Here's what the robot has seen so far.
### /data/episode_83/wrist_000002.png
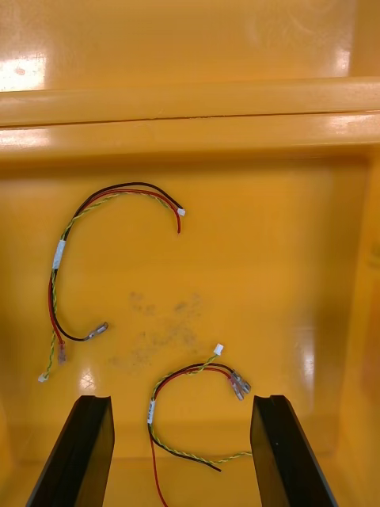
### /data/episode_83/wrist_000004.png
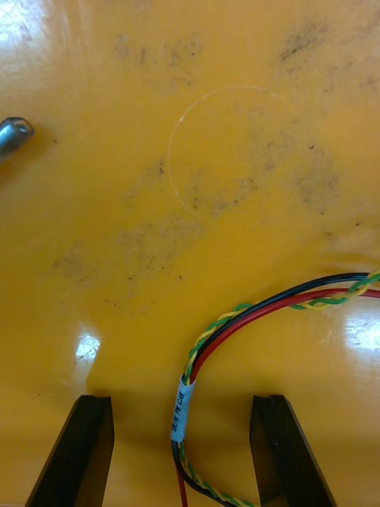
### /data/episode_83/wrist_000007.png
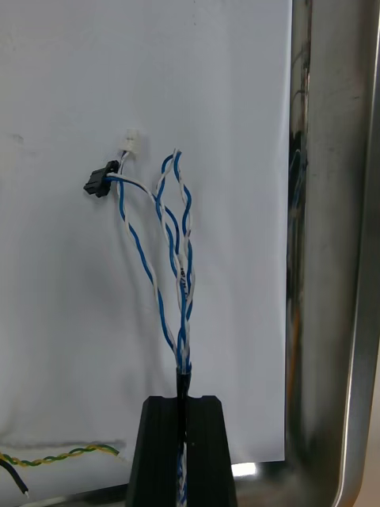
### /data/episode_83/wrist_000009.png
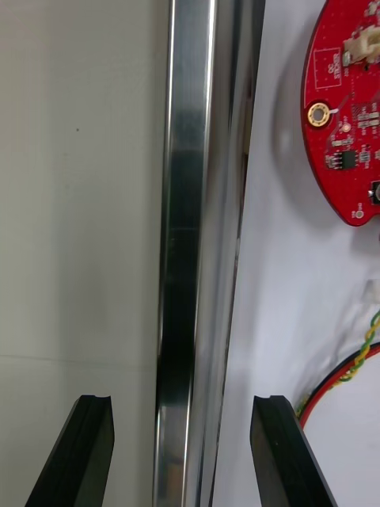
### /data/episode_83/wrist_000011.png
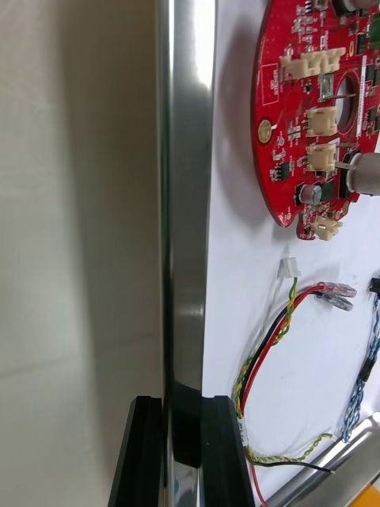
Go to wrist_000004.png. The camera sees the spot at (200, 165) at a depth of 0.073m.
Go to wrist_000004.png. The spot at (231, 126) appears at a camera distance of 0.069m.
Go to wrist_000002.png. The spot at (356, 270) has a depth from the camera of 0.241m.
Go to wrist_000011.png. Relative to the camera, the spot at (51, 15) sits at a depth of 0.089m.
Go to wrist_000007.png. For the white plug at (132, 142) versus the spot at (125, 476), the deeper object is the spot at (125, 476).
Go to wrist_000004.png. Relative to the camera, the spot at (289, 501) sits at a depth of 0.067m.
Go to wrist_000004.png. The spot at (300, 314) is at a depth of 0.087m.
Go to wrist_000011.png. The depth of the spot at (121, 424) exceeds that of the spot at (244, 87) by 0.032m.
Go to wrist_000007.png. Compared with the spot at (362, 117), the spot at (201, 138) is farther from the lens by 0.020m.
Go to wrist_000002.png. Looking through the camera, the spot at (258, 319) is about 0.253m away.
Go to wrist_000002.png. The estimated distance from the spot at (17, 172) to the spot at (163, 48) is 0.129m.
